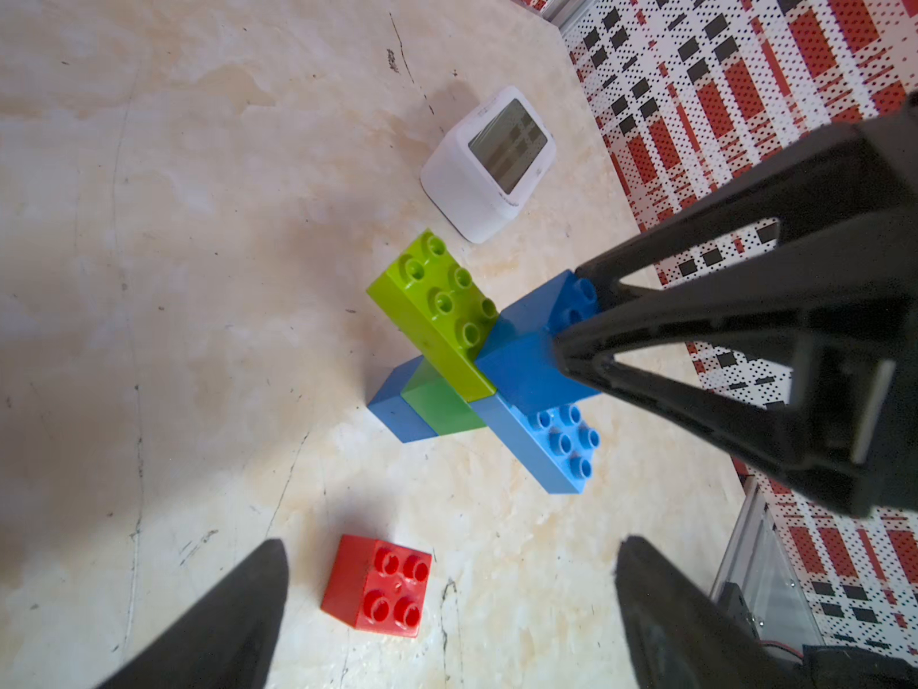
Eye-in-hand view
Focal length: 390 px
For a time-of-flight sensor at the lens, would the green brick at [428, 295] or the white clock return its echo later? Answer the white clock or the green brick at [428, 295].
The white clock
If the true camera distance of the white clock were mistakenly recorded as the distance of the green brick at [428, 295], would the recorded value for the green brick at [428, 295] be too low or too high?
Too high
